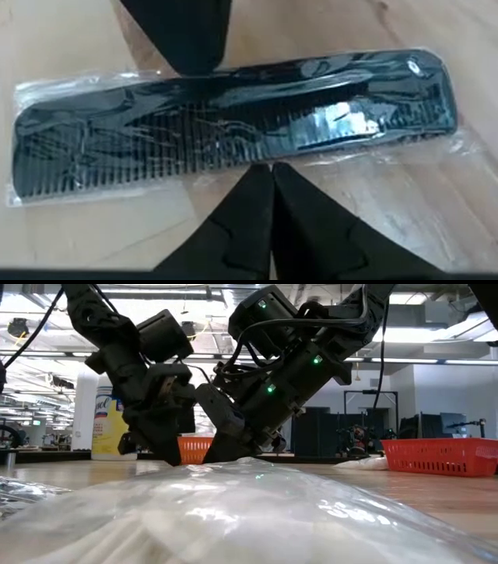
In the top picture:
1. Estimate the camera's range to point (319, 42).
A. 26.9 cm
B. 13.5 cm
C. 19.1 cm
B.
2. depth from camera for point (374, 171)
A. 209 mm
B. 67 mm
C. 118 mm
C.
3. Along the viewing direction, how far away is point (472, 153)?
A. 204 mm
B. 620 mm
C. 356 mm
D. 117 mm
D.
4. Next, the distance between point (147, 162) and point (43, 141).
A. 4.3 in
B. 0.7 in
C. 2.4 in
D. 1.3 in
D.
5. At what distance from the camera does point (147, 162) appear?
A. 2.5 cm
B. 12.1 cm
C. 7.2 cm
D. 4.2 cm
B.
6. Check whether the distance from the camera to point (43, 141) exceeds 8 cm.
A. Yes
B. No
A.
